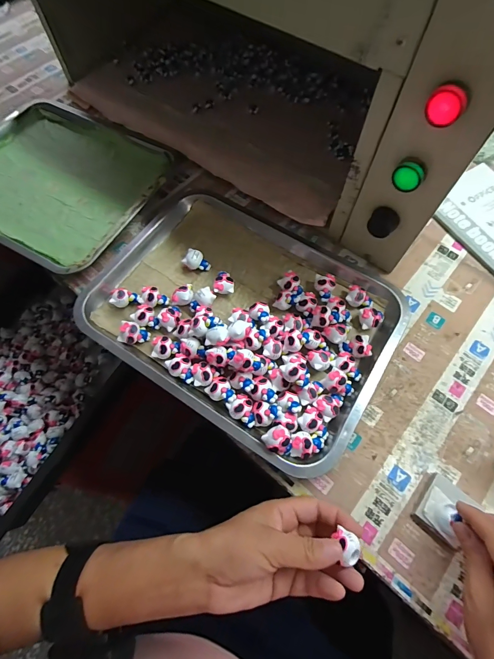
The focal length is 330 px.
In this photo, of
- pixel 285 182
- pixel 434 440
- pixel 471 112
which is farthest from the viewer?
pixel 285 182

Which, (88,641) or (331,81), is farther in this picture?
(331,81)

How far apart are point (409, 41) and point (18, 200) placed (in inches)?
20.55

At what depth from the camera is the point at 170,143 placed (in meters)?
0.512

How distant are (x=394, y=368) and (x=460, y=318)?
0.382 ft

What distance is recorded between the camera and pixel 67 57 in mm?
569

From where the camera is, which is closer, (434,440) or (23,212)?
(434,440)

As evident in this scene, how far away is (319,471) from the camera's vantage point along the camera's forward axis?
12.85 inches

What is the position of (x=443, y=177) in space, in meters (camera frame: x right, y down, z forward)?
(0.183, -0.142, 0.310)

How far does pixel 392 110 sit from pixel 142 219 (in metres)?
0.333

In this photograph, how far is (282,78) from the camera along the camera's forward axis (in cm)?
57.4

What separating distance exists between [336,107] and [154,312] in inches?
17.89

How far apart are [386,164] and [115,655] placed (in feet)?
1.655

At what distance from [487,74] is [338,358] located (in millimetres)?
264

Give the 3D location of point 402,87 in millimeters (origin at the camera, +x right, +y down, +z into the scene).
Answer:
(130, -202, 278)

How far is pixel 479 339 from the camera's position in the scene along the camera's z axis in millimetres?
407

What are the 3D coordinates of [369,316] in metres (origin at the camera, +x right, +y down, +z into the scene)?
(0.144, -0.016, 0.392)

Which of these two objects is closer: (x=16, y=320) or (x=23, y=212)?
(x=23, y=212)

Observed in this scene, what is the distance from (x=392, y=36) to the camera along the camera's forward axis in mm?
256

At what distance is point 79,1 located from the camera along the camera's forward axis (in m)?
0.548

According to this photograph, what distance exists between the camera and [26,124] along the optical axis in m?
0.563

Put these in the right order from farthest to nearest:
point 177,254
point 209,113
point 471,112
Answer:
point 209,113 → point 177,254 → point 471,112

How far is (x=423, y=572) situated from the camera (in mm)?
312
